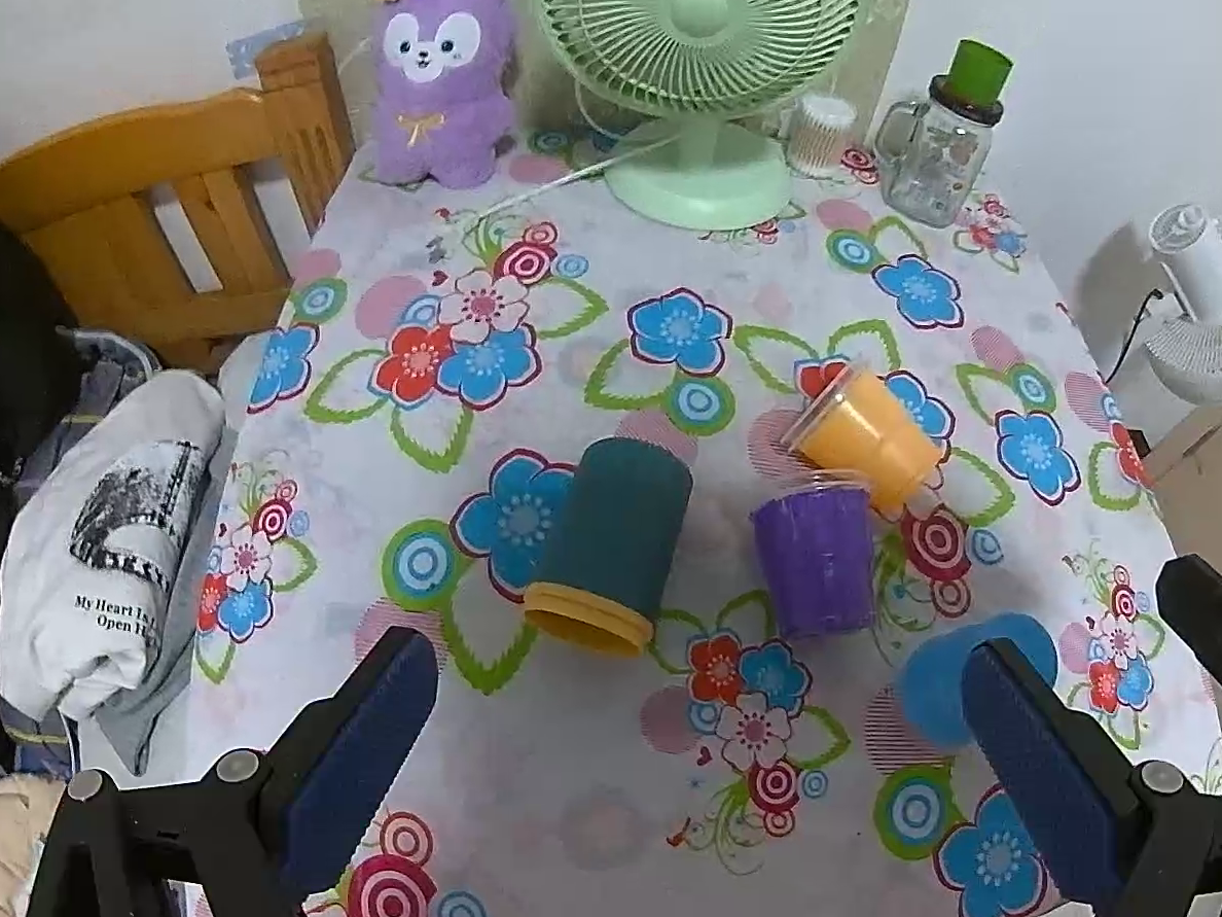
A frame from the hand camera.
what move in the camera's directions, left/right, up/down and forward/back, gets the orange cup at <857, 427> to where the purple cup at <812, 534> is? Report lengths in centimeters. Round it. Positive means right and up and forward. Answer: -3, -6, -4
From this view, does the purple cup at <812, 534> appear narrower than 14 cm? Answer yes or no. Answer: Yes.
